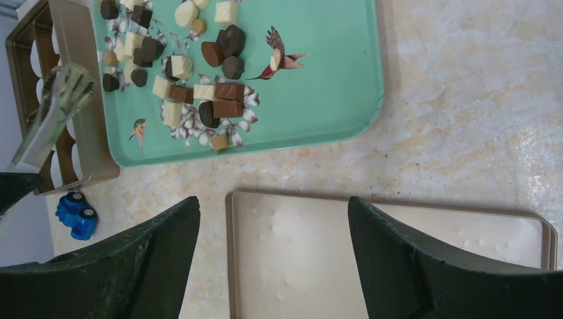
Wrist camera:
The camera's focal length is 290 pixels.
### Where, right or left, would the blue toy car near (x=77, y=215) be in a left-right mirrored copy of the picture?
right

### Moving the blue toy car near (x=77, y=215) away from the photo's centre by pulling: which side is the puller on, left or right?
left

